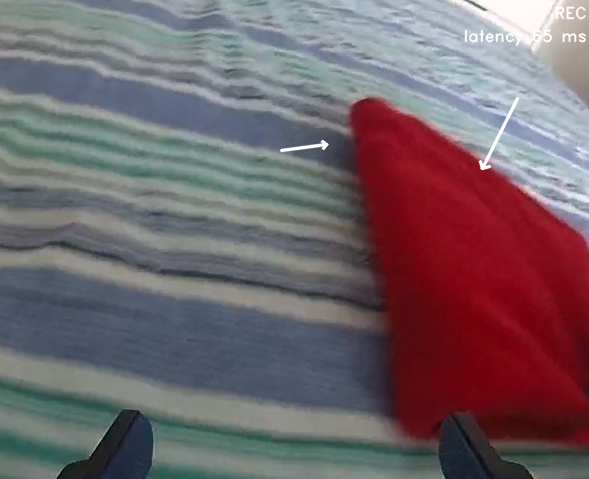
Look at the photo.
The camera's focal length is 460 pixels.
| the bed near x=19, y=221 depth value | 8.1 inches |
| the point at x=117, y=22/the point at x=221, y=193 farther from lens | the point at x=117, y=22 |
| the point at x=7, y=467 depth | 4.8 inches |
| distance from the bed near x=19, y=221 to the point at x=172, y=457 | 5.6 inches |
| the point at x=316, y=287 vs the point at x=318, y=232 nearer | the point at x=316, y=287 |
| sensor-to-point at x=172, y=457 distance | 5.8 inches |
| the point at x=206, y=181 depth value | 10.7 inches |
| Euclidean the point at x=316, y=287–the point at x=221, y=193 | 3.3 inches |
